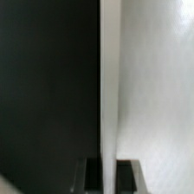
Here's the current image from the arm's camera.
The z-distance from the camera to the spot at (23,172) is 13.4 cm.
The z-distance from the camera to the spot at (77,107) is 11.4 cm.
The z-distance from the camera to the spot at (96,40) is 10.1 cm.
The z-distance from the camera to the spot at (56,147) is 12.5 cm.
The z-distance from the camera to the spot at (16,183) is 13.8 cm.
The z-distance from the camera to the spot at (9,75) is 11.2 cm.
